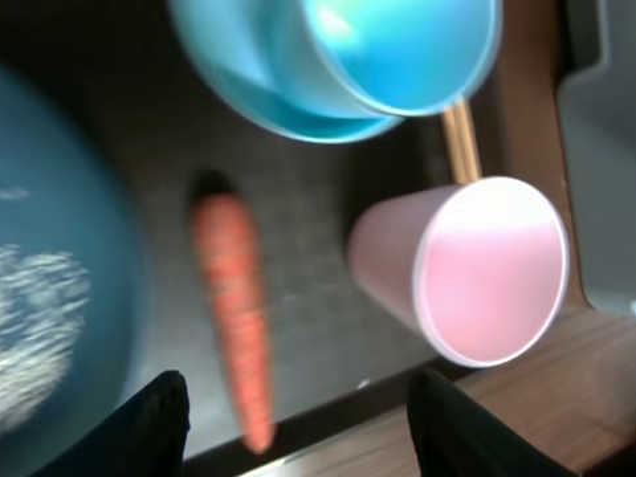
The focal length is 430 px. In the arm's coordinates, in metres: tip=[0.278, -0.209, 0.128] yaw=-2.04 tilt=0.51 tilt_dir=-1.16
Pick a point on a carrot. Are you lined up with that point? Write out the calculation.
Carrot: pixel (225, 236)
Spot straight below the gripper: (215, 296)
Offset right in the image: about 0.004 m
Offset up in the image: about 0.028 m
Image right, in the arm's axes = (cos(yaw), sin(yaw)) = (cos(-2.04), sin(-2.04)) = (-0.452, -0.892)
Image up, in the arm's axes = (-sin(yaw), cos(yaw)) = (0.892, -0.452)
Move = offset right * image right + offset up * image up = 0.004 * (-0.452, -0.892) + 0.028 * (0.892, -0.452) = (0.023, -0.016) m
New position = tip + move = (0.278, -0.209) + (0.023, -0.016) = (0.301, -0.225) m
Distance to move = sqrt(0.023^2 + (-0.016)^2) = 0.028 m
Lined up (within 0.02 m)? 0.028 >= 0.02, so no
